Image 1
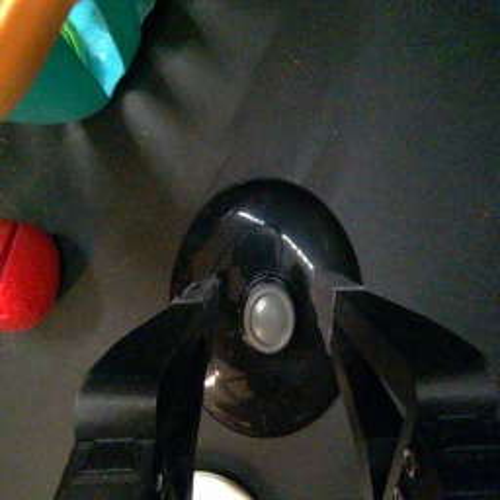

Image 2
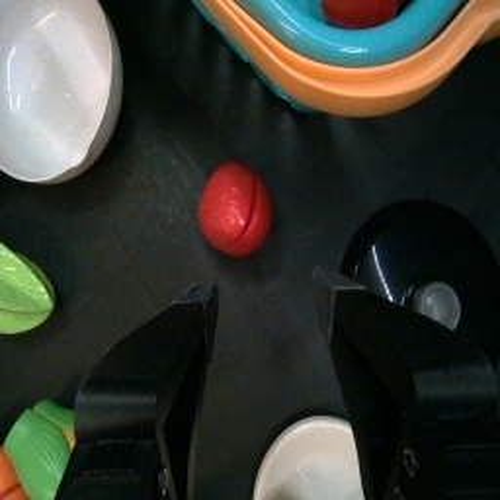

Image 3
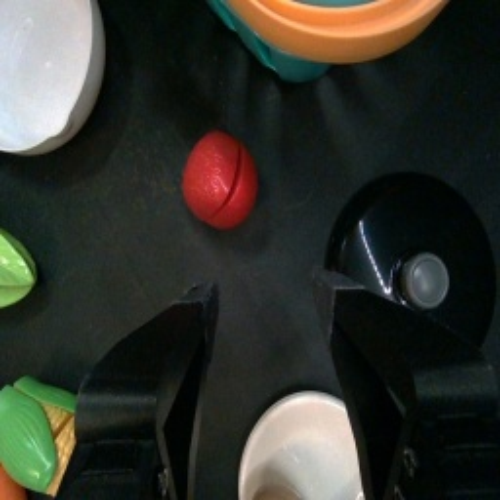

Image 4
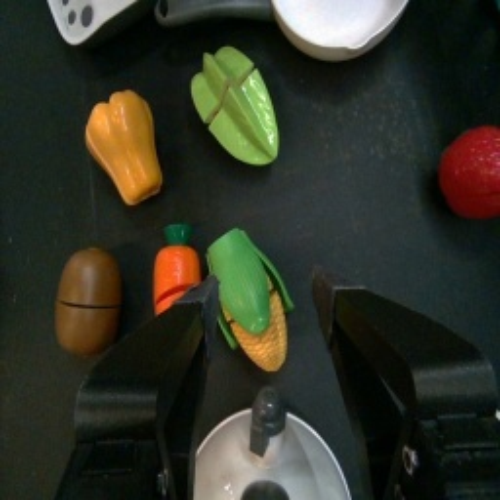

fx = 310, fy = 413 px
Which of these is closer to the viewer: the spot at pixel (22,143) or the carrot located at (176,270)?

the carrot located at (176,270)

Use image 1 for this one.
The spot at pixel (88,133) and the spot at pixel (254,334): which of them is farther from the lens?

the spot at pixel (88,133)

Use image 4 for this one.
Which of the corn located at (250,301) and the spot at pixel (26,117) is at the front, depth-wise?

the corn located at (250,301)

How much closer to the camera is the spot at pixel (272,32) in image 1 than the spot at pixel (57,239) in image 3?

4.3 centimeters

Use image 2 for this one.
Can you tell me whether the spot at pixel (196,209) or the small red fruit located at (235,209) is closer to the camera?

the small red fruit located at (235,209)

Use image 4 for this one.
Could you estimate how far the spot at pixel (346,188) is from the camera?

~24.5 centimeters

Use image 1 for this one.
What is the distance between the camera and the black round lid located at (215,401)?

~18.5 centimeters

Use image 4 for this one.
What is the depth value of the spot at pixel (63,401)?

~23.3 centimeters

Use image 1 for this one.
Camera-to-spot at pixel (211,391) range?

~18.4 centimeters

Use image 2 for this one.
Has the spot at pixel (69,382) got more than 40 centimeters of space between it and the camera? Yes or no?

no

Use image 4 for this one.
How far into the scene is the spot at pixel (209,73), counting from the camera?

~22.8 centimeters

